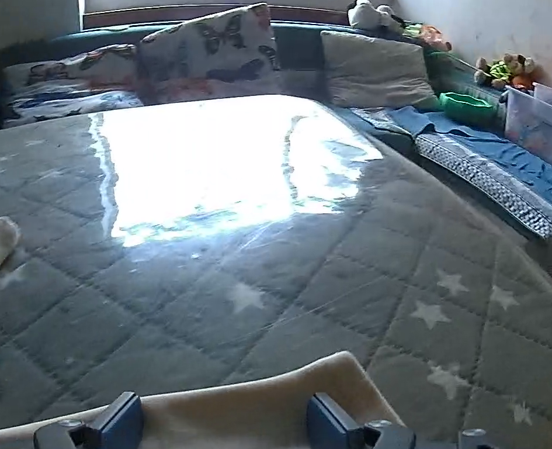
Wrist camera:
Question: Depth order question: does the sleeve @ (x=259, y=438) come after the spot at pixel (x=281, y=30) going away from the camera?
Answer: nope

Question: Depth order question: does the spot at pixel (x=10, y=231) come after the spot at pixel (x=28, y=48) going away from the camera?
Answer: nope

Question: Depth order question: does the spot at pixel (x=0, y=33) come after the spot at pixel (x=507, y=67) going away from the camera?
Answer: nope

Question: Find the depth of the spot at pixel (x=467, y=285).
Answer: 25.4 cm

